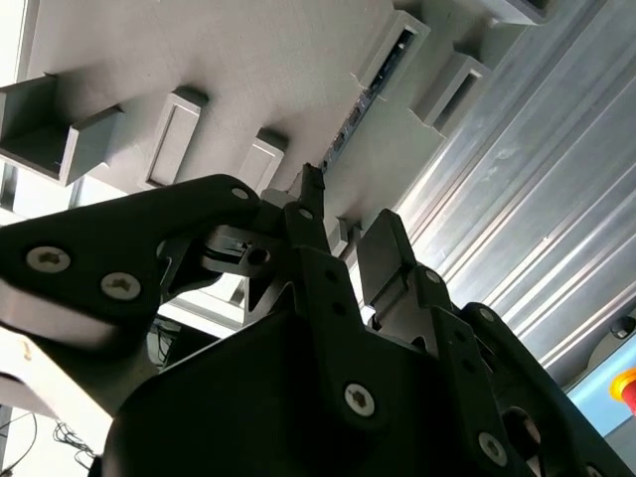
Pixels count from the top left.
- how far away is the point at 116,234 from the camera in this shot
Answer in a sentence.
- From the viewpoint of this photo, the point at 116,234 is 79 mm away.
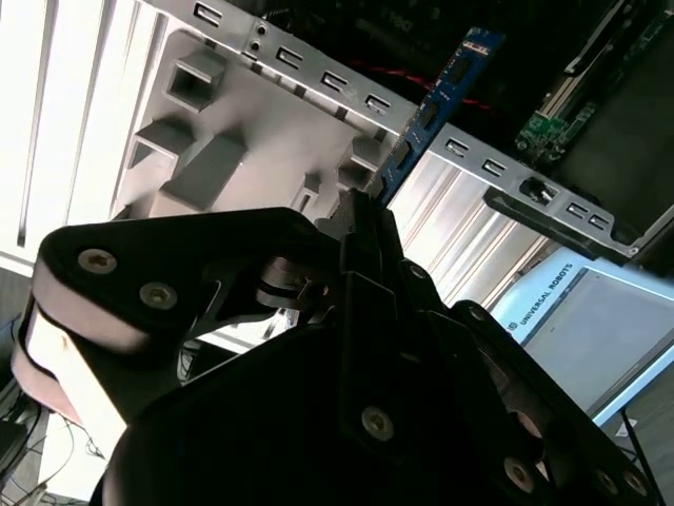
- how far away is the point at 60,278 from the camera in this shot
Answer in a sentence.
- From the viewpoint of this photo, the point at 60,278 is 71 mm away.
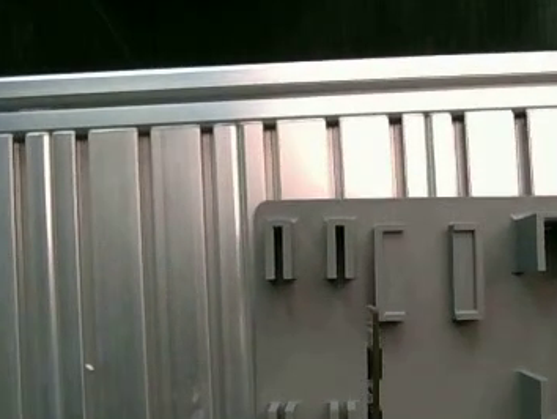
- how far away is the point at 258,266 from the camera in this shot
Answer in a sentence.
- From the viewpoint of this photo, the point at 258,266 is 382 mm away.
